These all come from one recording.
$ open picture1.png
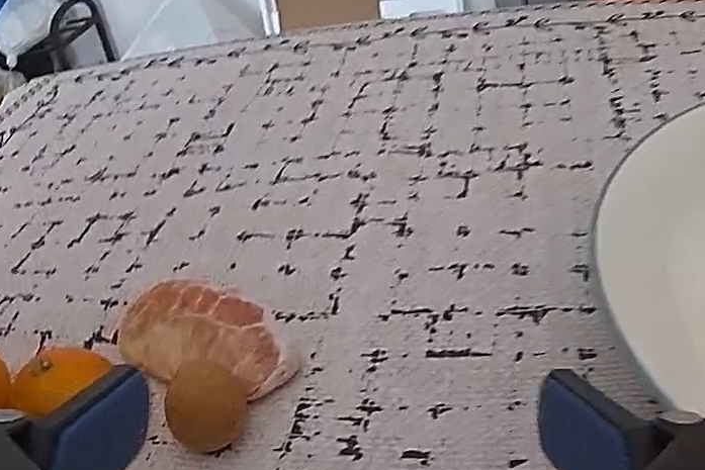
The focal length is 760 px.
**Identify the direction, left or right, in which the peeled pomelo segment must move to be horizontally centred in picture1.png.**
Right

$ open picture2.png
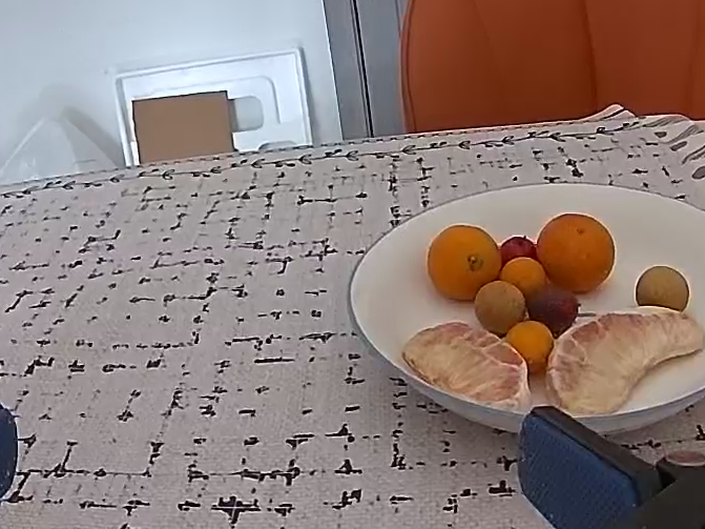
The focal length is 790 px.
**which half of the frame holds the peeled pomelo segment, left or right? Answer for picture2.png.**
Right

